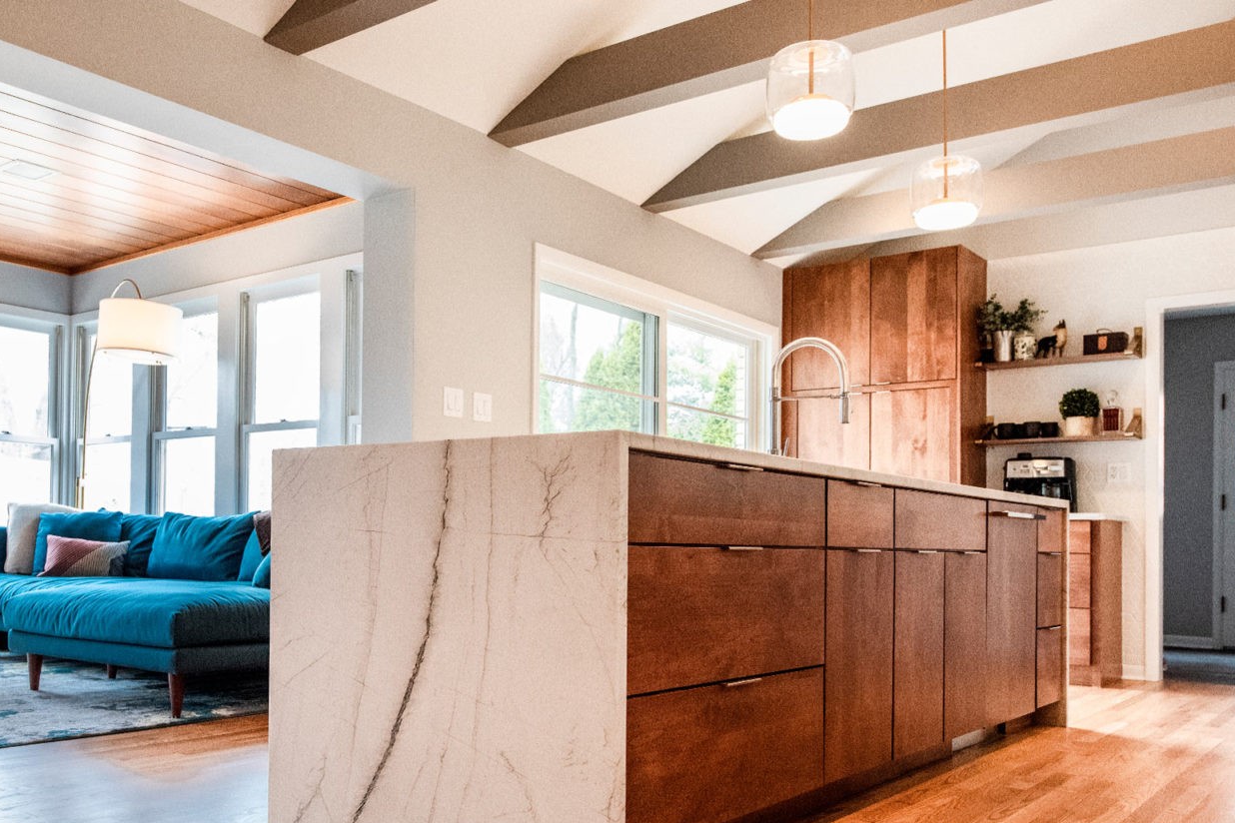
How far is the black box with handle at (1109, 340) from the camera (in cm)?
584.8
